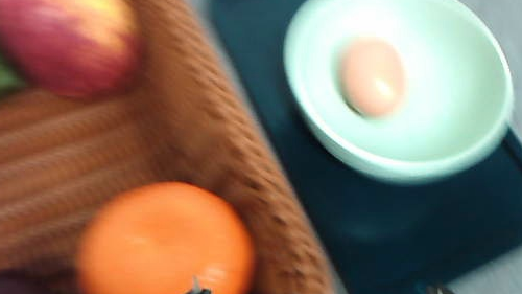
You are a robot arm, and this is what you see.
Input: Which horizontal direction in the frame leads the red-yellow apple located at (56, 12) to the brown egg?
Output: right
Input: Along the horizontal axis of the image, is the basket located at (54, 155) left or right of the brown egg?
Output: left
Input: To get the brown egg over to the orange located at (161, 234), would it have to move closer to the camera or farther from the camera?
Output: closer
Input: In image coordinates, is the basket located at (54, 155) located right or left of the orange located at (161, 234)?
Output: left
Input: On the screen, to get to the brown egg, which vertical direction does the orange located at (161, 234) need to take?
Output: up
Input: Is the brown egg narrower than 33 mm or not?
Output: No
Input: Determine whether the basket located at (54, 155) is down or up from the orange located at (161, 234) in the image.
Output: up
